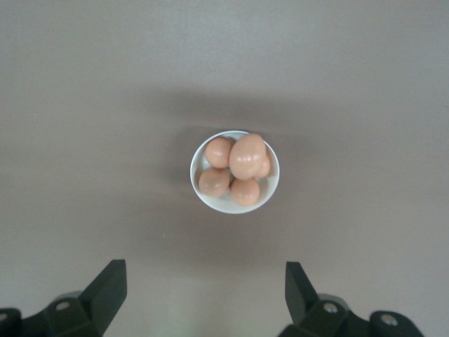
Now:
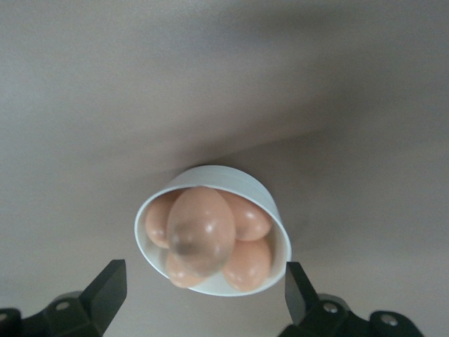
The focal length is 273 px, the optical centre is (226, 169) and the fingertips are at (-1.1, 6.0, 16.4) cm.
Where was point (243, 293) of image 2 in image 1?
[239, 209]
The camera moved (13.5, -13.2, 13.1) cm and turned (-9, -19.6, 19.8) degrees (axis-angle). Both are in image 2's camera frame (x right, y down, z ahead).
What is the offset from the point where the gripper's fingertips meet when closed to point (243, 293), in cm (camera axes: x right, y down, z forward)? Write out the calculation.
Match in image 1: (239, 209)
Lens distortion: small
With the camera's turn undone = (239, 209) rotated by (9, 19.6, -19.8) degrees = (342, 144)
Disparity in y = 144 - 293 = -149 px
Pixels from centre = 144 - 169 = -25 px
Depth = (focal length * move down - pixels from centre * move ahead) / disparity = (273 * (-13.2) - (-25) * 13.1) / (-149) = (-3603.6 - (-327.5)) / (-149) = -3276.1 / (-149) = 22.0 cm
Right of the camera = (x - centre x) * depth / focal length = (243 - 226) * 22.0 / 273 = 1.4 cm
Down from the camera = (y - centre y) * depth / focal length = (293 - 169) * 22.0 / 273 = 10.0 cm
From the fingertips = (right, down, depth) - fingertips = (1.4, 10.0, 22.0) - (-1.1, 6.0, 16.4) = (2.5, 4.0, 5.6) cm
Is that point where the fingertips would close? no
